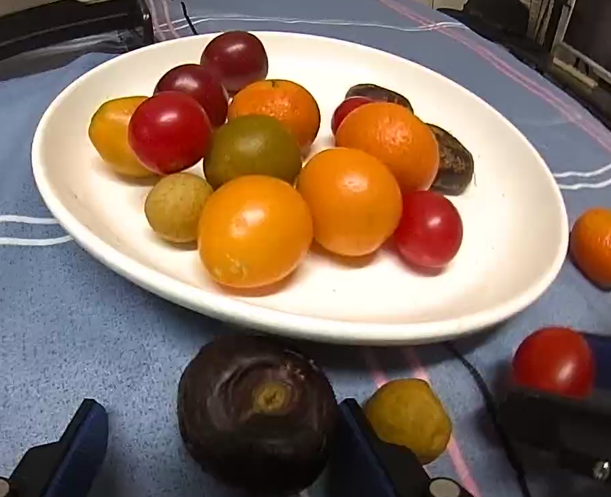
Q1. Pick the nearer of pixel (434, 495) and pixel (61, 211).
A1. Pixel (434, 495).

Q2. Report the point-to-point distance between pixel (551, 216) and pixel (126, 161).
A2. 18.9cm.

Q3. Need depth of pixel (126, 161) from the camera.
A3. 15.7cm.

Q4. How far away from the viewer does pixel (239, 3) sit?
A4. 45.9cm.

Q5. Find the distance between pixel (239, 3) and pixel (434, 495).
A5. 53.8cm.

